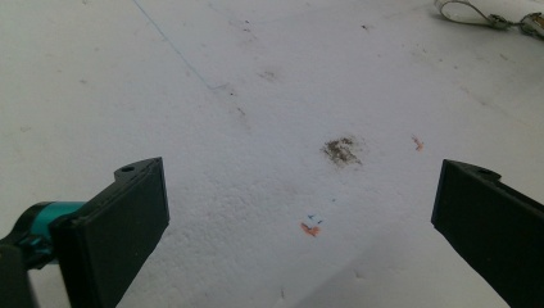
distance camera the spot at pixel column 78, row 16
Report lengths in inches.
About 8 inches.
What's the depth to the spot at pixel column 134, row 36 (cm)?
The depth is 19 centimetres.
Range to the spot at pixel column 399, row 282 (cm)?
Approximately 13 centimetres.
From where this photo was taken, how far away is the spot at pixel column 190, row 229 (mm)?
124 millimetres from the camera.
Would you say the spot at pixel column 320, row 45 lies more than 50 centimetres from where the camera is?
No.
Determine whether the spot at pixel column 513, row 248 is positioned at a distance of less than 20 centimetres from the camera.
Yes.
